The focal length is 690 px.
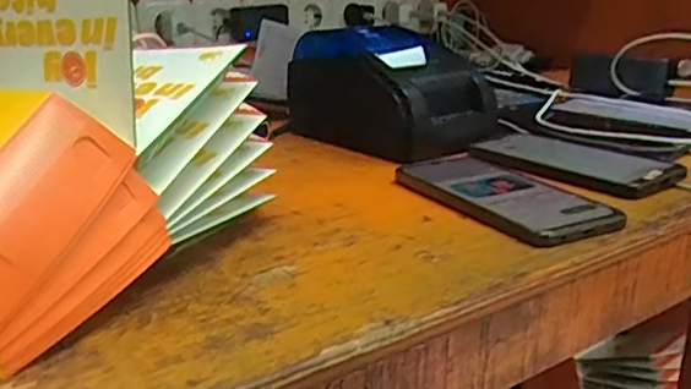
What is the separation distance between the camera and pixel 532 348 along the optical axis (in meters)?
0.397

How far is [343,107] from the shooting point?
62.0 centimetres

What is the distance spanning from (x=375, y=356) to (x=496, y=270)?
0.104 meters

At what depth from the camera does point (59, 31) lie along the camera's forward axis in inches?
13.69

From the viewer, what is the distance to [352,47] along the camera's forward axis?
657 mm

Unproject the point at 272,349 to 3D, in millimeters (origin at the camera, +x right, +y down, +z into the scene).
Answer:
(-33, 70, 311)

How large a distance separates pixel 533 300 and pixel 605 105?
1.598 feet

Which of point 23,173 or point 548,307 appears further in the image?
point 548,307

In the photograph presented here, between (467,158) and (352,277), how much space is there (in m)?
0.237

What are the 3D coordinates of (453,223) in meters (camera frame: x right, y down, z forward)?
(0.073, 0.020, 0.467)

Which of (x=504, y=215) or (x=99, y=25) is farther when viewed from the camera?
(x=504, y=215)

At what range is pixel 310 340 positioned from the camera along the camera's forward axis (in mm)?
318

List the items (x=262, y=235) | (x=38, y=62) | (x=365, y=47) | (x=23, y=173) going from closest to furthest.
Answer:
(x=23, y=173), (x=38, y=62), (x=262, y=235), (x=365, y=47)

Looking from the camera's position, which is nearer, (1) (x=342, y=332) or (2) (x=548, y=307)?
(1) (x=342, y=332)

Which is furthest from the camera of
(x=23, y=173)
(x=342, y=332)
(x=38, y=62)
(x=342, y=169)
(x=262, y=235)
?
(x=342, y=169)

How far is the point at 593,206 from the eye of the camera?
0.467 metres

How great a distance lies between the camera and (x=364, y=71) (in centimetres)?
61.1

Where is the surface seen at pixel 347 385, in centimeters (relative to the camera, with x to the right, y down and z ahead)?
(0.1, 8.8, 31.5)

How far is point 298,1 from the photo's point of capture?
1.118m

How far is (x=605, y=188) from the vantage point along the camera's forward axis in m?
0.521

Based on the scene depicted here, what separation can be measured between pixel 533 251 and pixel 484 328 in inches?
2.83

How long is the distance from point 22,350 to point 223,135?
0.179 metres

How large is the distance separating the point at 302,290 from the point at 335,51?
344 millimetres
